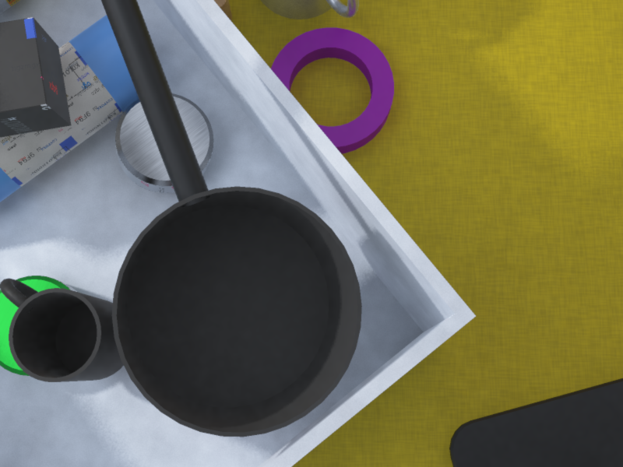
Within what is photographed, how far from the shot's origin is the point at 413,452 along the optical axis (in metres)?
0.720

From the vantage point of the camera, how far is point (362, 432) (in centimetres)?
72.3

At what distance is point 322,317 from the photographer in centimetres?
67.0

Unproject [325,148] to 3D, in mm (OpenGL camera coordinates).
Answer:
(10, 61, -596)

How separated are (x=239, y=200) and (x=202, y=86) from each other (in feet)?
0.651

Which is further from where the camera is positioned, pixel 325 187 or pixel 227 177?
pixel 227 177

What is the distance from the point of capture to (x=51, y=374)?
630 millimetres

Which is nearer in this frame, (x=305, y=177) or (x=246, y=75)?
(x=246, y=75)

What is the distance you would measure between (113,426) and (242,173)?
0.250 metres

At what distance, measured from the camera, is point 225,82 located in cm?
75.3

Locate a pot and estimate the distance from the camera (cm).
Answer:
[227,285], 65.8 cm

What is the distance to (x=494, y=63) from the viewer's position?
31.02 inches

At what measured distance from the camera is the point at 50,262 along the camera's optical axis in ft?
2.458

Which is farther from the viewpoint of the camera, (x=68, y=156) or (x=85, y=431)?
(x=68, y=156)

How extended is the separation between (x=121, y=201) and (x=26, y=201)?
87 millimetres

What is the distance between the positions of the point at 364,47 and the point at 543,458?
15.57 inches

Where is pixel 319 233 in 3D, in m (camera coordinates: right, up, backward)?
(0.006, 0.000, -0.610)

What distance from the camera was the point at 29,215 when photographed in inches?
29.83
